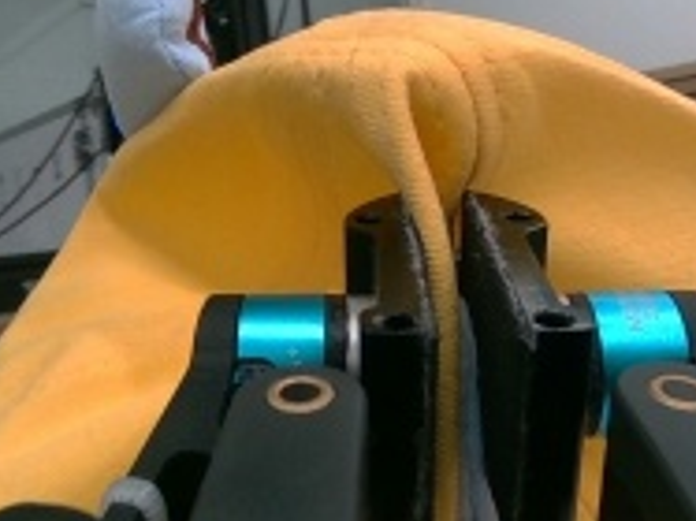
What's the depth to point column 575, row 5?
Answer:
~3.5 m
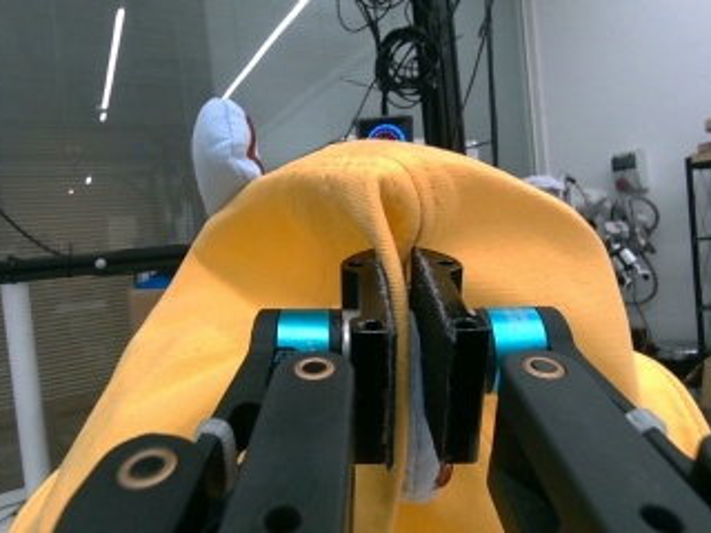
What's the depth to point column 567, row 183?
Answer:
~2.9 m
